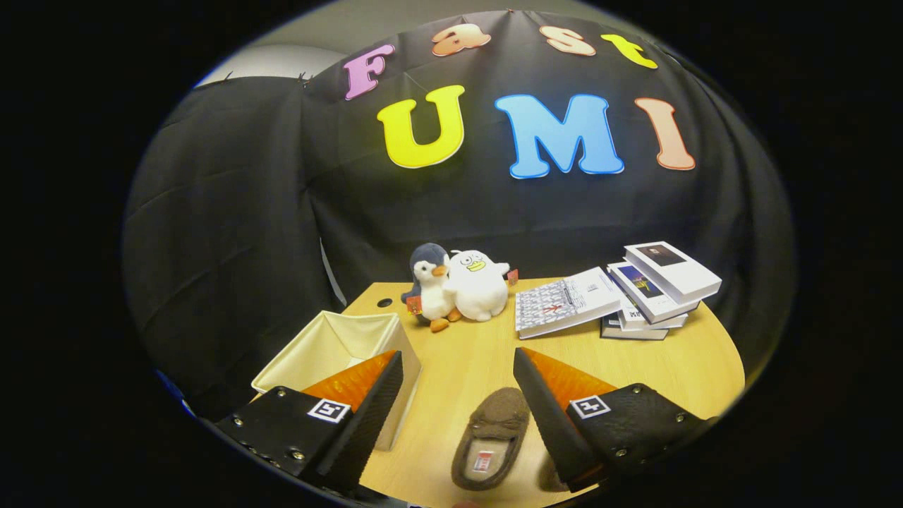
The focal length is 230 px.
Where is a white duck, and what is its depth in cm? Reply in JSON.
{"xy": [478, 283], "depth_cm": 55.5}
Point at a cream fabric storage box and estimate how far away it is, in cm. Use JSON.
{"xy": [337, 346], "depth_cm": 41.6}
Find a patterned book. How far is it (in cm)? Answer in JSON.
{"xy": [564, 303], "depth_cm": 48.8}
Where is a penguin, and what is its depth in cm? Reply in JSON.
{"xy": [430, 286], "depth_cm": 56.3}
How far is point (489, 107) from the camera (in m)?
0.529
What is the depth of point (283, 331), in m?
0.737
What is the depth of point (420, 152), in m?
0.653
